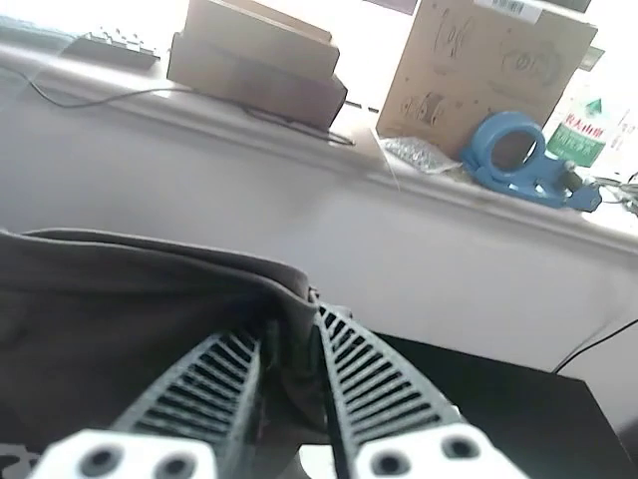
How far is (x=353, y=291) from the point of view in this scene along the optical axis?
62.0 cm

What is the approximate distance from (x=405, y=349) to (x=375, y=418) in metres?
0.585

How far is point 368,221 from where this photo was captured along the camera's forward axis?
22.05 inches

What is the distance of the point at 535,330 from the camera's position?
0.633m

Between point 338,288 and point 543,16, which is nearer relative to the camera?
point 543,16

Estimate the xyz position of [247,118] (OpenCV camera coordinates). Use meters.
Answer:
(-0.073, -0.126, 0.500)

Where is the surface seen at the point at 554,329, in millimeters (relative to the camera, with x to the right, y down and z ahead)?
(333, 134, 629)

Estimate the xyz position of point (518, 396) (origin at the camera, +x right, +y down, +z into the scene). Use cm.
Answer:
(27.6, 22.1, 61.4)

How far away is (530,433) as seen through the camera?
0.564m

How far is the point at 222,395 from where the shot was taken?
9.5 cm

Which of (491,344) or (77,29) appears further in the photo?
(491,344)

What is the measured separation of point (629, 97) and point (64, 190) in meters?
0.682

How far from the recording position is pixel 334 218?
561mm

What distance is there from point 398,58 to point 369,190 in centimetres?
15.2

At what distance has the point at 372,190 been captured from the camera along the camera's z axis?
538 mm

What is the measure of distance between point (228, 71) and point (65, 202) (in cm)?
27.2

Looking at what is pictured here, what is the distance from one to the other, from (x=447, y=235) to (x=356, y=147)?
162mm

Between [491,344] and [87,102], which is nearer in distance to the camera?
[87,102]

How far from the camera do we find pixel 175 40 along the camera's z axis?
0.466 m

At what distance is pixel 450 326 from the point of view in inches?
25.30

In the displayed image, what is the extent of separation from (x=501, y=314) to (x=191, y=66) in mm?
503
